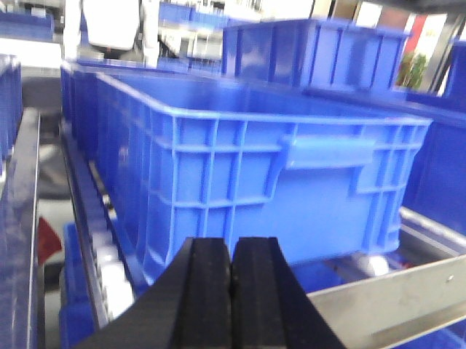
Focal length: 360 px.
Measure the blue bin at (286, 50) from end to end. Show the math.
Real span ~ 47.5 cm
Edges: (223, 46), (400, 58)
Span in the image = sqrt((400 - 223)**2 + (58 - 46)**2) = 177 px
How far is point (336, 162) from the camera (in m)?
0.35
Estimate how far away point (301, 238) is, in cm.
38.6
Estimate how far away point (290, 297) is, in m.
0.08
